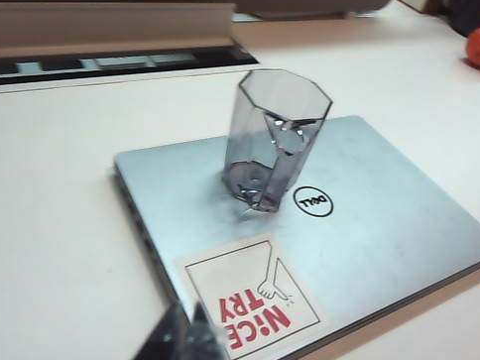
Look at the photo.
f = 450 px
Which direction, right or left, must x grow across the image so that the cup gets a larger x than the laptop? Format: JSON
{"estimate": "left"}
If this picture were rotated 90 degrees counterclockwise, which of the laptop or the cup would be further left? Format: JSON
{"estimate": "the cup"}
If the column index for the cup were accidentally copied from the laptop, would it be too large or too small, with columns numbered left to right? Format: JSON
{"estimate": "too large"}
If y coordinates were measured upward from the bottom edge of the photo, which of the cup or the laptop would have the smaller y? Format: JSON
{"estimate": "the laptop"}
